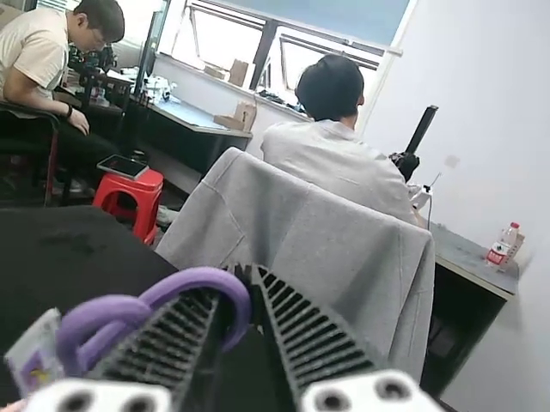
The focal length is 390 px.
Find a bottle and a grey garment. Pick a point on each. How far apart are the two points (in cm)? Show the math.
Bottle: at (499, 251), depth ≈ 173.5 cm
Grey garment: at (363, 262), depth ≈ 75.9 cm
Gap in the image plane ≈ 84.5 cm
Depth gap = 173.5 − 75.9 = 97.6 cm
Distance = √(gap in the image plane² + depth gap²) = √(84.5² + 97.6²) = 129.1 cm
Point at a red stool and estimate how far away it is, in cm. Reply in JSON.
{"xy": [146, 189], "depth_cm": 181.0}
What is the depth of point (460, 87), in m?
1.904
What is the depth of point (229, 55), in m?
2.867
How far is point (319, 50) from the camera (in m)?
2.452
